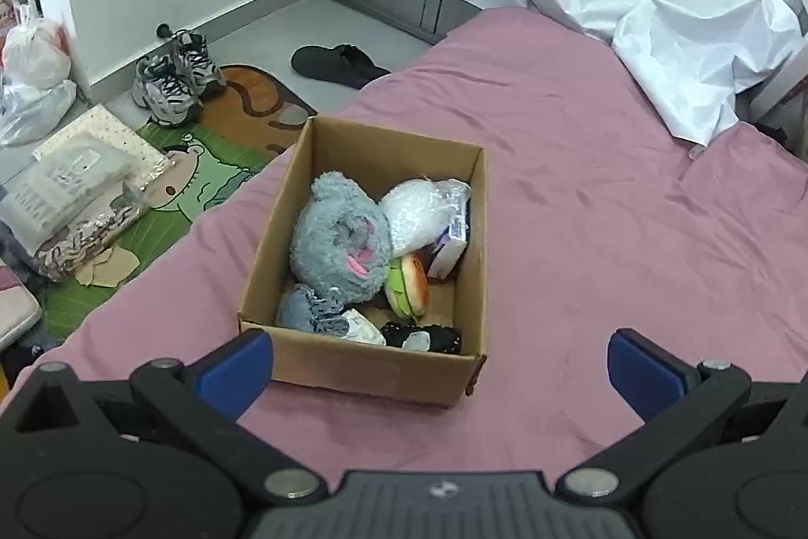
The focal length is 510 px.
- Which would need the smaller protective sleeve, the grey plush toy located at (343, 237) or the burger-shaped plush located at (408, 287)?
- the burger-shaped plush
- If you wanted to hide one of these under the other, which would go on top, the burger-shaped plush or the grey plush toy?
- the grey plush toy
